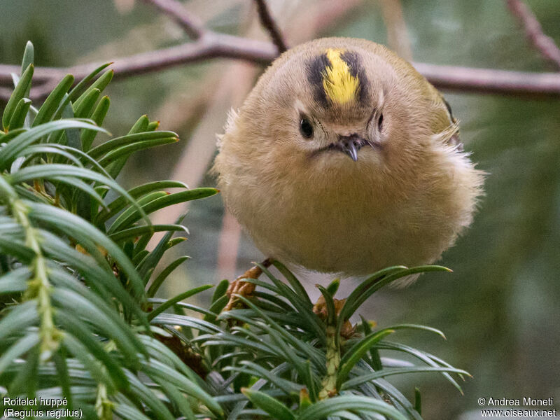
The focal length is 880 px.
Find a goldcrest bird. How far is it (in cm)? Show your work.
Position in the image: (346, 162)
Endpoints: (230, 117), (474, 210)
Apparent span = sqrt((474 - 230)^2 + (210 - 117)^2) = 261 px
Actual span: about 5.5 cm
Depth = focal length * actual span / apparent span = 880 * 5.5 / 261 = 18.5 cm
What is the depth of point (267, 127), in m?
0.195
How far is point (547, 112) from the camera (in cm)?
23.3
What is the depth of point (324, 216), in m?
0.179
